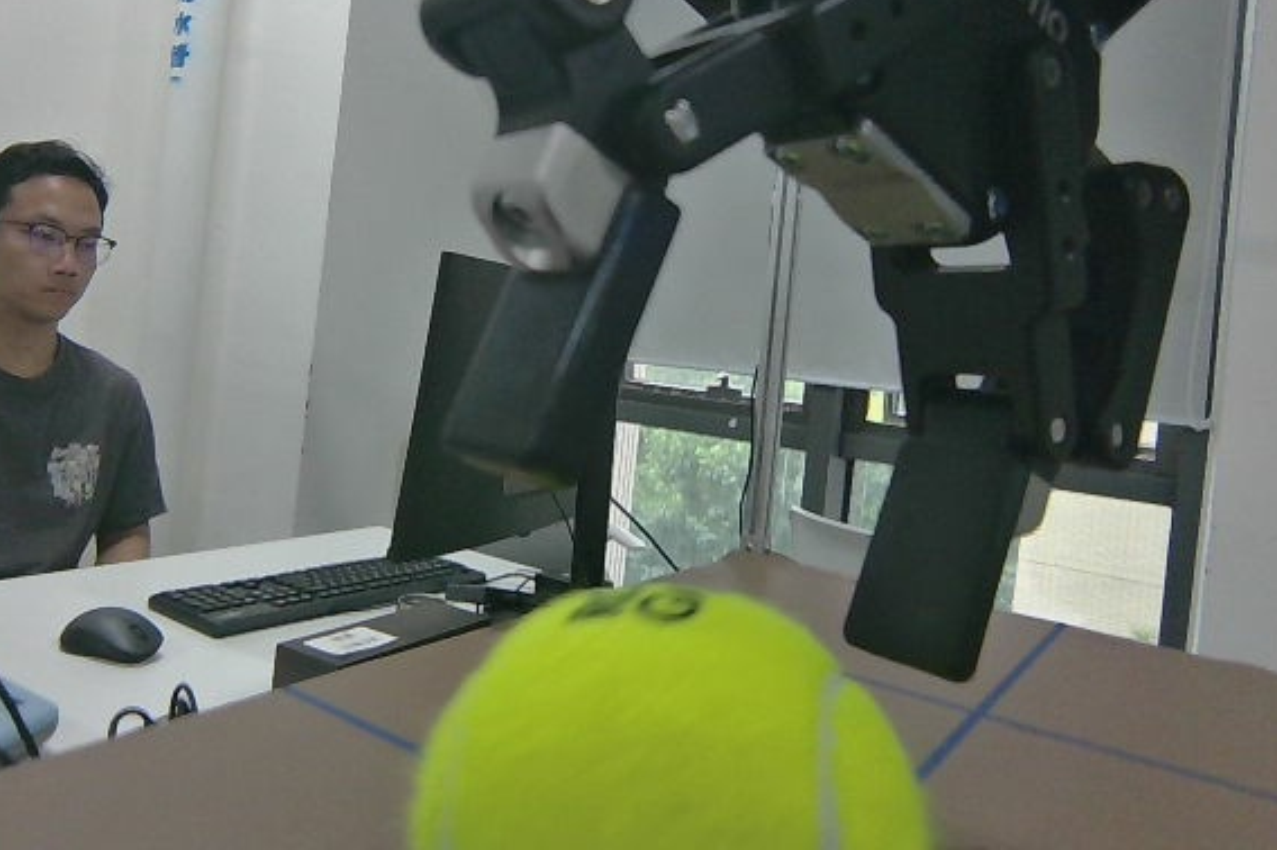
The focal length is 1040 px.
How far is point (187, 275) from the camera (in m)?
2.461
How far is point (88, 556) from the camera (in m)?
1.699
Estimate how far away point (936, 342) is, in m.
0.186
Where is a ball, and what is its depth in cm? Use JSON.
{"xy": [666, 727], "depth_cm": 11.2}
